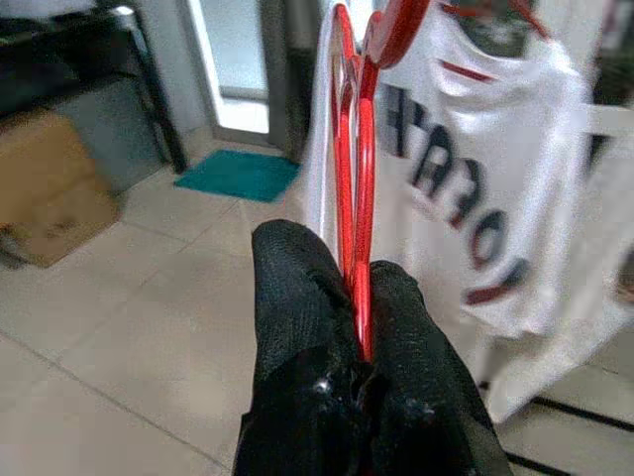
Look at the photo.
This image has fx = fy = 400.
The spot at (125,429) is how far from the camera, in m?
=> About 0.939m
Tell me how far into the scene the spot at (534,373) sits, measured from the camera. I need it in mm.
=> About 637mm
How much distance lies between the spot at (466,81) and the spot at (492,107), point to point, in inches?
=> About 1.8in
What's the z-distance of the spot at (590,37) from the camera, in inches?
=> About 34.2in
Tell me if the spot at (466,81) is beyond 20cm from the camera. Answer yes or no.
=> Yes
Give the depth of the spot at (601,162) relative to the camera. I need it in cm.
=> About 48.3cm
